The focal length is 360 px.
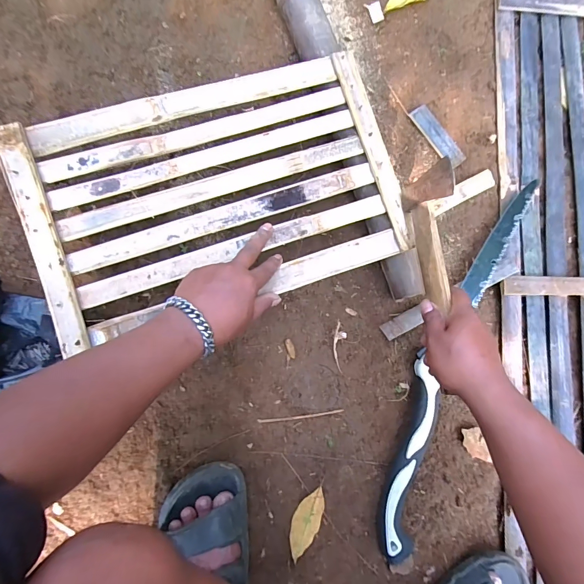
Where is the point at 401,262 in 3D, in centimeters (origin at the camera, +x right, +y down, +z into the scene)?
(15.8, -4.3, 51.6)

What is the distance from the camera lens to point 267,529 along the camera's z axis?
52.7 centimetres

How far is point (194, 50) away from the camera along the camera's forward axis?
1.809ft

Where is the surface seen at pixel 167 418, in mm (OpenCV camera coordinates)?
(-177, 180, 512)

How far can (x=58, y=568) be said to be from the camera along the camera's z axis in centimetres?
18.6

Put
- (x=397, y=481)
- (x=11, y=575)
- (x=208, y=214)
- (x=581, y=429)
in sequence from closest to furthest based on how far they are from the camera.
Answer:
1. (x=11, y=575)
2. (x=208, y=214)
3. (x=397, y=481)
4. (x=581, y=429)

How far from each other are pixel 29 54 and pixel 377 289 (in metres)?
0.62

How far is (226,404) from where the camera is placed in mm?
526

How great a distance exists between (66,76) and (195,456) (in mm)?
584

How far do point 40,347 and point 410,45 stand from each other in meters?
0.73

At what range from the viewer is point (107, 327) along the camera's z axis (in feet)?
1.40

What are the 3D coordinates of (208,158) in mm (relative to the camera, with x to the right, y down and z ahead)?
(-114, -181, 488)

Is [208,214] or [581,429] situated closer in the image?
[208,214]

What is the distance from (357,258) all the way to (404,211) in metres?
0.09

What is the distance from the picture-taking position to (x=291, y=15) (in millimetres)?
522

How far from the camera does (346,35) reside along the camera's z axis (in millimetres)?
571

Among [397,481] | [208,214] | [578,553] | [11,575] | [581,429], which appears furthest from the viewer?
[581,429]

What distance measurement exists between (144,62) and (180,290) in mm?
386

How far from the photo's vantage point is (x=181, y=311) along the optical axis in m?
0.38

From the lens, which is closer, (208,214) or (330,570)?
(208,214)

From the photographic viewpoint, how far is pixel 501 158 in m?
0.58

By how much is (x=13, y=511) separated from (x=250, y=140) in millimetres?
473

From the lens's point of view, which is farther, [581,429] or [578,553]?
[581,429]
